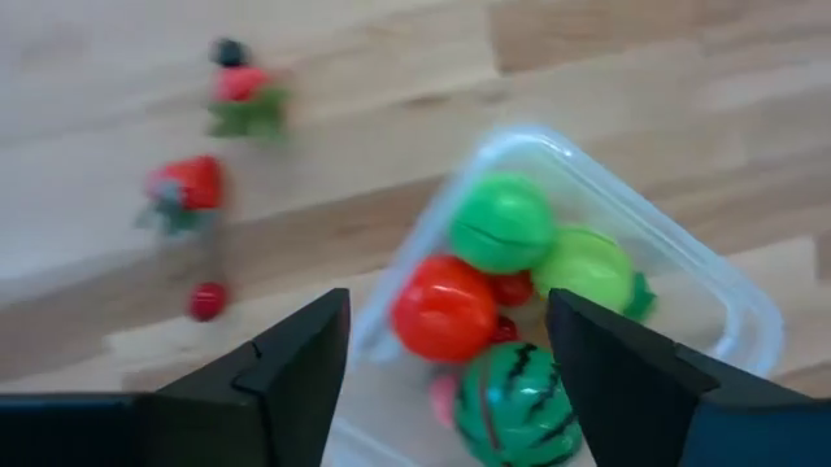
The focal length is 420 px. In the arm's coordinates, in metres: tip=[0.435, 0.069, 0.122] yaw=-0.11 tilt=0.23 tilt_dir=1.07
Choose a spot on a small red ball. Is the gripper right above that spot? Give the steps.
Small red ball: at (205, 301)
Going straight down, the gripper lands at: (417, 239)
Offset right in the picture ≈ -0.115 m
Offset up in the picture ≈ -0.030 m
Picture right, in the arm's axes = (cos(yaw), sin(yaw)) = (cos(-0.11), sin(-0.11)) = (0.994, -0.110)
Picture up, in the arm's axes = (-sin(yaw), cos(yaw)) = (0.110, 0.994)
Move = offset right × picture right + offset up × picture up = -0.115 × (0.994, -0.110) + (-0.030) × (0.110, 0.994) = (-0.118, -0.017) m
Target = tip + move = (0.435, 0.069) + (-0.118, -0.017) = (0.317, 0.052) m
Distance to move = √((-0.118)² + (-0.017)²) = 0.119 m
Lined up (within 0.02 m)? 0.119 ≥ 0.02, so no
